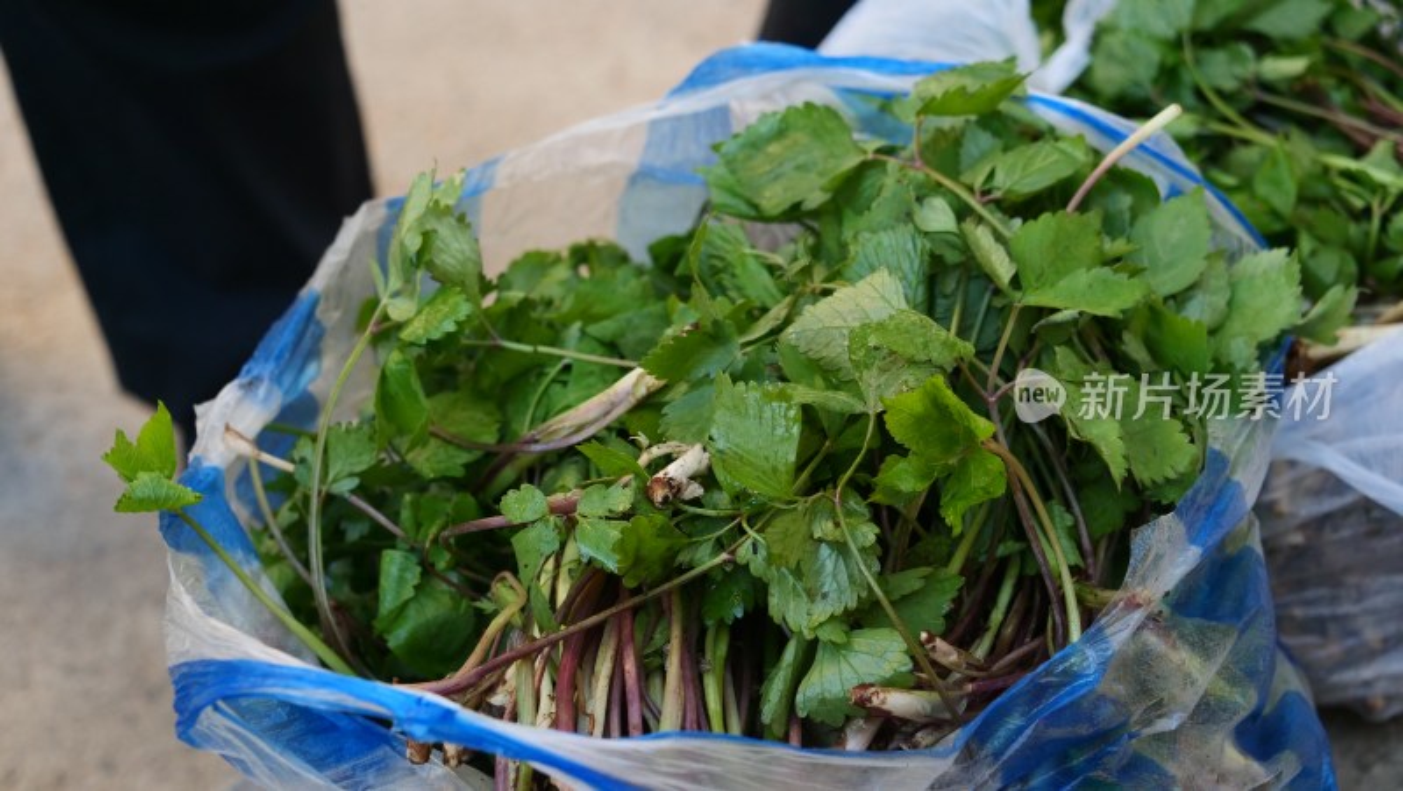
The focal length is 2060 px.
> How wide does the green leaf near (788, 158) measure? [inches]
Just about 1.5 inches.
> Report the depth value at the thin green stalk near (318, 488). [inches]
Estimated at 28.4 inches.
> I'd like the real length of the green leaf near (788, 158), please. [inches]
Looks like 2.2 inches.
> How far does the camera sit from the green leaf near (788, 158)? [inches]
I'd say 30.3 inches.
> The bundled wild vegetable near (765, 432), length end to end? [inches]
I'd say 14.8 inches.
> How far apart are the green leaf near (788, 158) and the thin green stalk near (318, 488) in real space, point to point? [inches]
approx 8.3 inches
